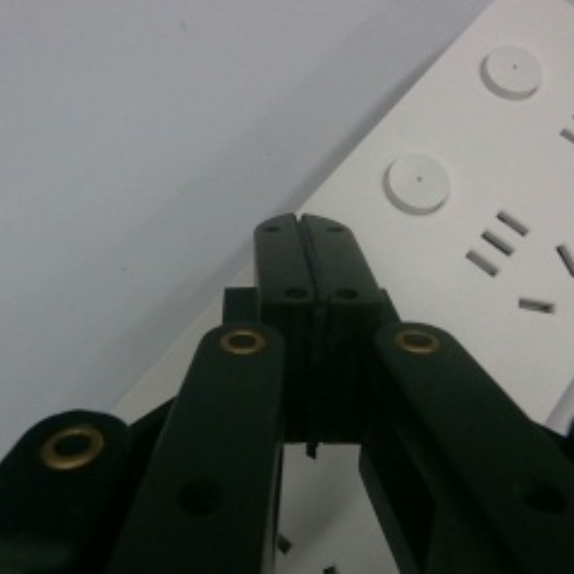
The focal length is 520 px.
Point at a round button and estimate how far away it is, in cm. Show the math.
Position in the image: (510, 65)
Endpoints: (492, 52), (533, 93)
Size in pixels = sqrt((533 - 492)^2 + (93 - 52)^2) = 58 px
True size ≈ 1.5 cm
Depth = focal length * true size / size in pixels = 520 * 1.5 / 58 = 13.4 cm
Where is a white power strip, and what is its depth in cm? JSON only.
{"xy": [508, 194], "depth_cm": 12.1}
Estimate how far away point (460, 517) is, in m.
0.052
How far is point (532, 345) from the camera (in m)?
0.109
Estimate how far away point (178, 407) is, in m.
0.062
